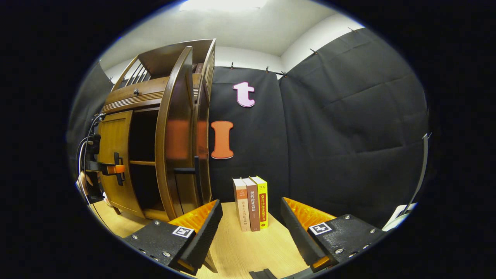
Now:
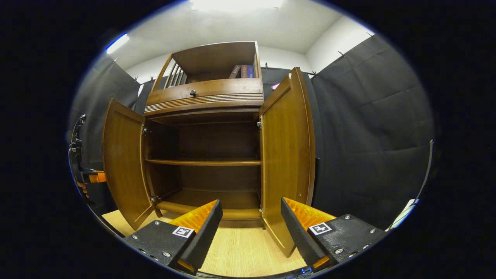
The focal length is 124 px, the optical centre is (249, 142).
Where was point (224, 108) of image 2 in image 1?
[159, 106]
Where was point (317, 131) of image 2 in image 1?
[280, 133]
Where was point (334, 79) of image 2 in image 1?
[303, 77]
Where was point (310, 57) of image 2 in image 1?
[285, 58]
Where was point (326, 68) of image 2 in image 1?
[296, 67]
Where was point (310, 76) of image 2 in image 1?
[278, 77]
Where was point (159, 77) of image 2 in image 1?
[121, 77]
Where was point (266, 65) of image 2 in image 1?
[231, 64]
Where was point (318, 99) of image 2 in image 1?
[284, 99]
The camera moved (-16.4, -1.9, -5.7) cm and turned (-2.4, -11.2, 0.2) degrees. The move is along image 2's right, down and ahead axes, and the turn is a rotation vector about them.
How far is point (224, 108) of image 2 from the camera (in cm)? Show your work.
Match in image 1: (159, 106)
Lens distortion: too large to triangulate
Depth by eye ≈ 47.2 cm
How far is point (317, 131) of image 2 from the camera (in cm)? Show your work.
Match in image 1: (280, 133)
Lens distortion: too large to triangulate
Depth by eye ≈ 105.9 cm
